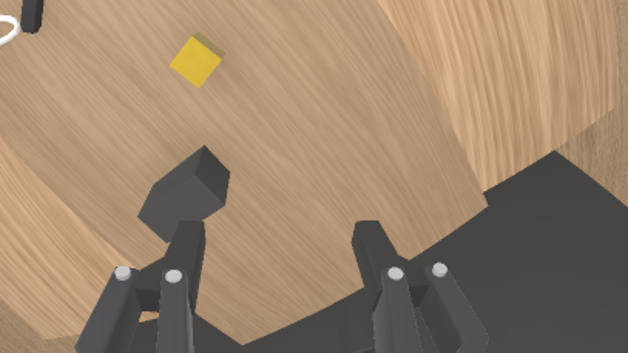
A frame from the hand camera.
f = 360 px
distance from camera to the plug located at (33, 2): 7 in.
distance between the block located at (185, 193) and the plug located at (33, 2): 8 in.
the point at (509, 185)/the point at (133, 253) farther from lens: The point at (509, 185).
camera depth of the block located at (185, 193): 10 in.
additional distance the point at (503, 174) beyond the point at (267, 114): 3 in.
